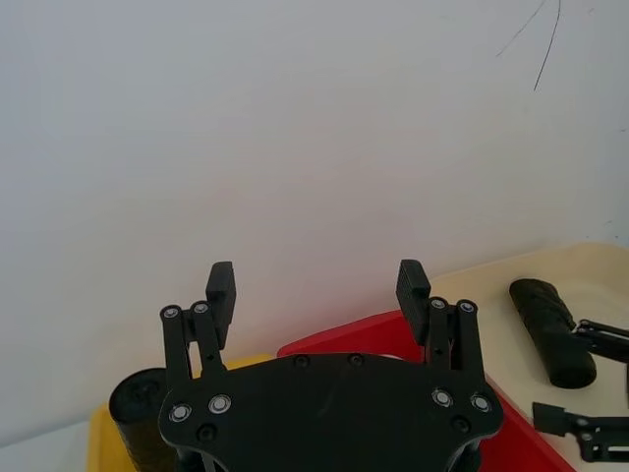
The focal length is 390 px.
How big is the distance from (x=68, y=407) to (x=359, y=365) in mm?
468

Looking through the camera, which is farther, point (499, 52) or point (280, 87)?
point (499, 52)

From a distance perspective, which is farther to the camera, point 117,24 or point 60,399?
point 60,399

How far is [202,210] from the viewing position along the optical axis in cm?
39.1

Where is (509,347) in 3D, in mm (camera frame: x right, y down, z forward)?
(287, 161, 561)

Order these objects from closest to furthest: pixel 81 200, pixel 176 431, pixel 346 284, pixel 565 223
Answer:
pixel 176 431, pixel 81 200, pixel 346 284, pixel 565 223

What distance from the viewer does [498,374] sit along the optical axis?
51.8 cm

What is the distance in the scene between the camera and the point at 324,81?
37.3 cm

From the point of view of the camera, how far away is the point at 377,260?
512 mm

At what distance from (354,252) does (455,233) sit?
0.16 metres

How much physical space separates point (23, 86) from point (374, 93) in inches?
12.02

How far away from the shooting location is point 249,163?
1.268ft

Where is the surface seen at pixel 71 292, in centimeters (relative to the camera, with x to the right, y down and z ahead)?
(-23.9, 5.4, 37.9)

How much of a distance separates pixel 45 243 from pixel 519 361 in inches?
23.27

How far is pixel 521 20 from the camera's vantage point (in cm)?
41.5

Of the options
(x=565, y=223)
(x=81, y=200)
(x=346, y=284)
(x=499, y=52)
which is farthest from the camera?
(x=565, y=223)

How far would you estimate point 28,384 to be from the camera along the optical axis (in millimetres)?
408

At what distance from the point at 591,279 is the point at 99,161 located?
72.0 cm

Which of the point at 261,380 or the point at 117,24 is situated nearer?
the point at 261,380

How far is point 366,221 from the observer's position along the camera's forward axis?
1.563 feet

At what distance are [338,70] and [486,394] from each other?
336 mm

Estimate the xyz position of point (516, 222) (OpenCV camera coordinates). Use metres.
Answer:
(0.306, -0.022, 0.580)

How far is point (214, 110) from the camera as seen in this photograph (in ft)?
1.15
